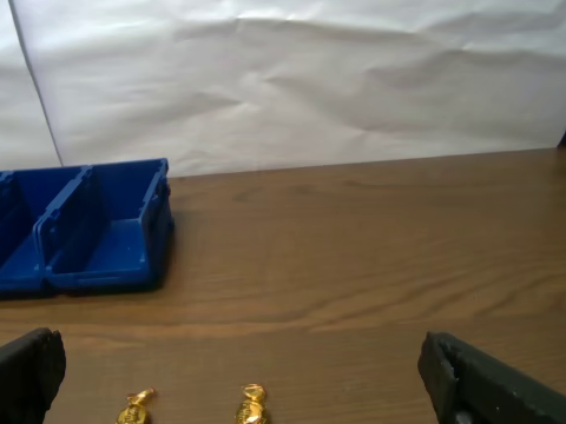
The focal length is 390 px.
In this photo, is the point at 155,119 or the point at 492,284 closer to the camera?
the point at 492,284

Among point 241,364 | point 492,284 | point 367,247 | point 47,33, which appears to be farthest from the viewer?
point 47,33

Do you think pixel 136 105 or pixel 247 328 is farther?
pixel 136 105

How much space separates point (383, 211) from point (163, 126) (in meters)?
0.33

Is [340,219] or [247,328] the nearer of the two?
[247,328]

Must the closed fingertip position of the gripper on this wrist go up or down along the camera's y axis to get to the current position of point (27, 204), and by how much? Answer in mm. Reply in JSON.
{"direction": "up", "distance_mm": 41}

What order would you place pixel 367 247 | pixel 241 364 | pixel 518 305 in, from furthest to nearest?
1. pixel 367 247
2. pixel 518 305
3. pixel 241 364

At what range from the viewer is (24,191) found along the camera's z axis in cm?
44.8

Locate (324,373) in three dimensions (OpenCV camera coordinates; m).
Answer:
(0.031, 0.121, 0.291)

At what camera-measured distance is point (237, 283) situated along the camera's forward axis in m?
0.38

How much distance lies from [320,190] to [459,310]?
261 millimetres

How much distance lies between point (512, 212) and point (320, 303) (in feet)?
0.97

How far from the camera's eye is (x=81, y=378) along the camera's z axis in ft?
0.92

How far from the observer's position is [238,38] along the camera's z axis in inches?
20.05

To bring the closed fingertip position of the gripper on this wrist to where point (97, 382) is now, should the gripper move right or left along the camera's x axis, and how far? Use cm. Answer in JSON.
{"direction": "left", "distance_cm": 13.2}

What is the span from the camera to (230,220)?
19.32 inches

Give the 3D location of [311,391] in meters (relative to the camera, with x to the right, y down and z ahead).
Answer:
(0.020, 0.129, 0.278)

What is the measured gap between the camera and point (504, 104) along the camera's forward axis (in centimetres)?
62.0

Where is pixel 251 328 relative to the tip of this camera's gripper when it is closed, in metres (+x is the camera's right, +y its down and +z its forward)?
(-0.018, 0.069, 0.232)

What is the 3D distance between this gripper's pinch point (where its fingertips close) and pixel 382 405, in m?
0.21

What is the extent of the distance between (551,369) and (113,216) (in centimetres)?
46.3

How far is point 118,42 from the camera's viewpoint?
491 millimetres

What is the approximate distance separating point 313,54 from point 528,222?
0.34 metres

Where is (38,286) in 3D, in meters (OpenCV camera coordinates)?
(-0.229, 0.070, 0.339)

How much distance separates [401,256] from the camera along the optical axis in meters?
0.42

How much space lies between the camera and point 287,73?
0.54 metres

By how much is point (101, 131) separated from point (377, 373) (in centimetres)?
48.2
